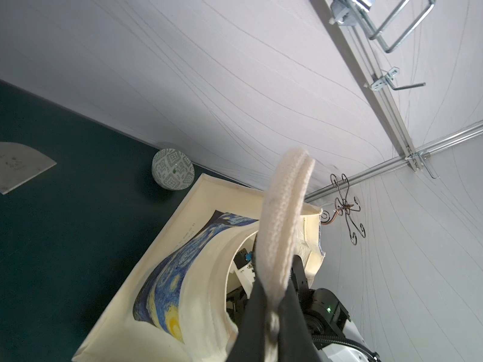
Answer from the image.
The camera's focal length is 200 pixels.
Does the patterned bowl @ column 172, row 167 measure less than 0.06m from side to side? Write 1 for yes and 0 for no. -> 0
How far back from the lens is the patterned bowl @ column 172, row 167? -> 0.59m.
